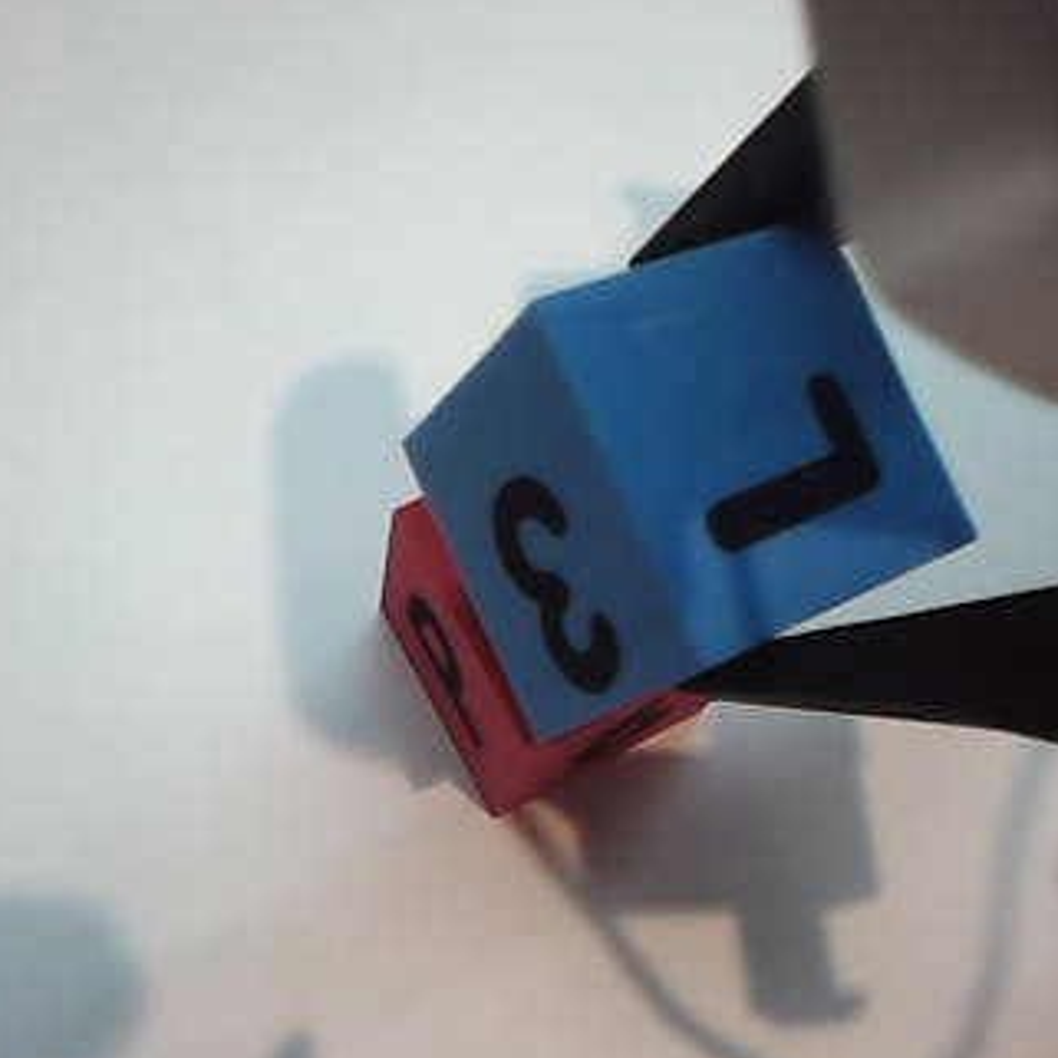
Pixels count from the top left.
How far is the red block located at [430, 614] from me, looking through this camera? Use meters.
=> 0.274 meters
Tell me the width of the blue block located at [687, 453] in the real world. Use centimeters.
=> 6.9 centimeters
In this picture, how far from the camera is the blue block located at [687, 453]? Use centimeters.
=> 19.1 centimeters
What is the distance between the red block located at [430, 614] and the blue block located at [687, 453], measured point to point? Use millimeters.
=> 95 millimeters
